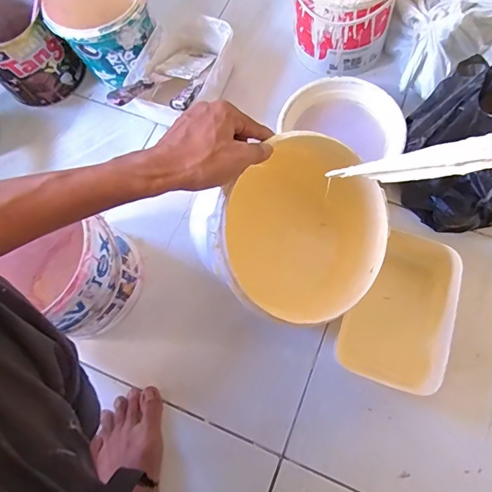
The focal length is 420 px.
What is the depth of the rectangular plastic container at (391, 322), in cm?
59.0
